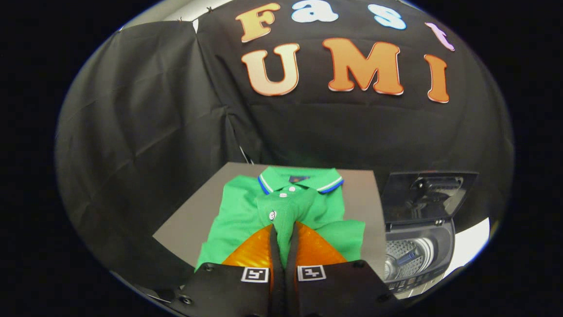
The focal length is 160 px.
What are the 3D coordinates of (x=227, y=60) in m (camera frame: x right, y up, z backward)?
(-0.339, 0.710, -0.777)

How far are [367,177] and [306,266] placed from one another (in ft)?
1.061

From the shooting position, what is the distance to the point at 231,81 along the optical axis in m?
0.870

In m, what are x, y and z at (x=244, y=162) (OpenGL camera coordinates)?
(-0.280, -0.033, -1.193)

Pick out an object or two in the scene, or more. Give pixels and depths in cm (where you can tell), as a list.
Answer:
- small top-loading washing machine (419, 252)
- grey table (187, 223): 28.1 cm
- green polo shirt (260, 208)
- pale floor strip (469, 244)

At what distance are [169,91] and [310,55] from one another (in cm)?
73.8

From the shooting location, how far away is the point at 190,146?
788 millimetres

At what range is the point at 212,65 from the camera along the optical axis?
0.764m

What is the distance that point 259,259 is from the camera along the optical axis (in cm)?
8.0

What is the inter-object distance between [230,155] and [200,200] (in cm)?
74.8

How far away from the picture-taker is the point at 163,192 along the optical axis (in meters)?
0.653

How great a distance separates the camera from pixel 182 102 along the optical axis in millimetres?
682

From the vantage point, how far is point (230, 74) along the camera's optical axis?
0.847m

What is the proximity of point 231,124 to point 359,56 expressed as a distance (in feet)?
2.977

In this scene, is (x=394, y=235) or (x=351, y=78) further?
(x=351, y=78)

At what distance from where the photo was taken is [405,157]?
2.331ft

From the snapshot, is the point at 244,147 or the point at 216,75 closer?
the point at 216,75
